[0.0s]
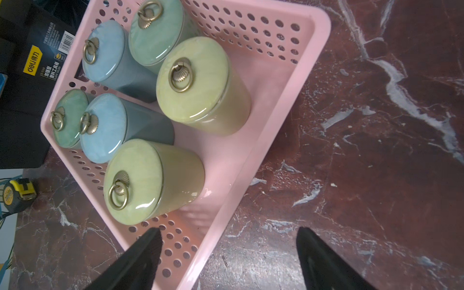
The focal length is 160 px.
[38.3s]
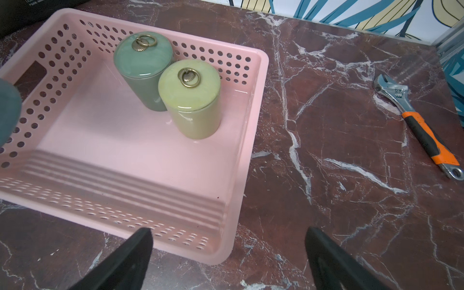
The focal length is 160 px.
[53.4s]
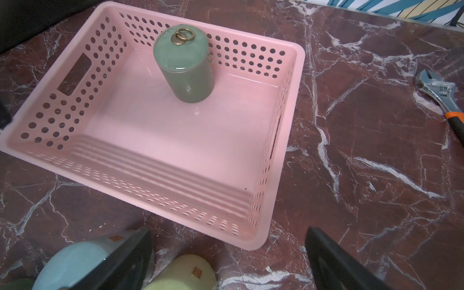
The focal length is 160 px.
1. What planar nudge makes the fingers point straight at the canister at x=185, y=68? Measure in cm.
Approximately 6.1 centimeters to the left and 7.3 centimeters up.
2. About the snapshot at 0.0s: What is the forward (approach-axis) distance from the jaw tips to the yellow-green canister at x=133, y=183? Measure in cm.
Roughly 5.9 centimeters.
